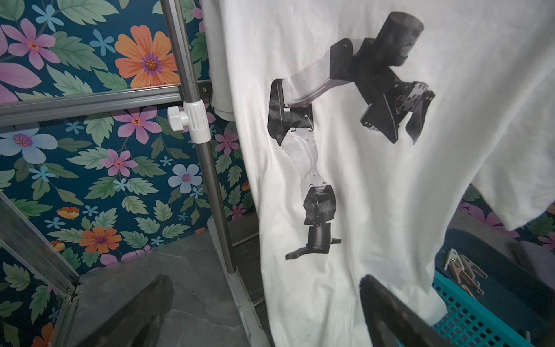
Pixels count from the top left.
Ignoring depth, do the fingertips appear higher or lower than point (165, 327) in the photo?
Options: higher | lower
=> higher
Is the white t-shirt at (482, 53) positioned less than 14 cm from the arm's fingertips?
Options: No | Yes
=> No
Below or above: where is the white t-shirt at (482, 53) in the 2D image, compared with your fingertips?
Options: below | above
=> above
